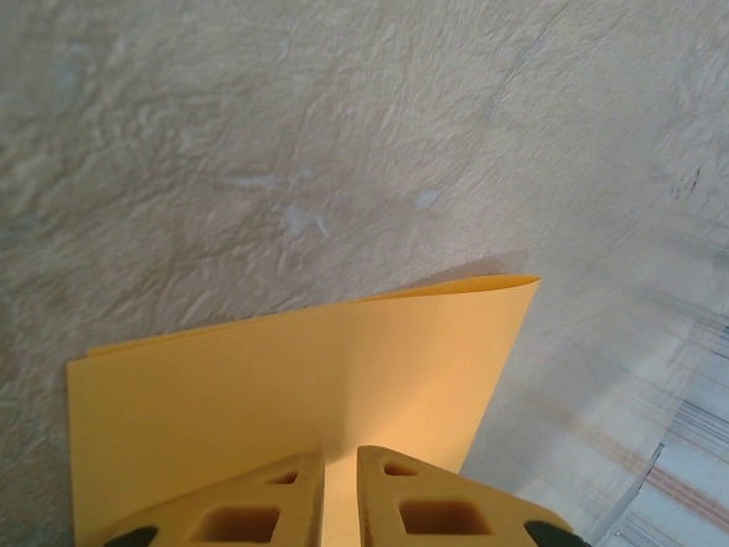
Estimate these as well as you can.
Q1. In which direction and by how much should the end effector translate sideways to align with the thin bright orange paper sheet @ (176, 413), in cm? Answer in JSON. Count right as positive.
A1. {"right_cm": -2.2}

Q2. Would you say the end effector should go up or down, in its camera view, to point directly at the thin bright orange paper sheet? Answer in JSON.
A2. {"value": "up"}

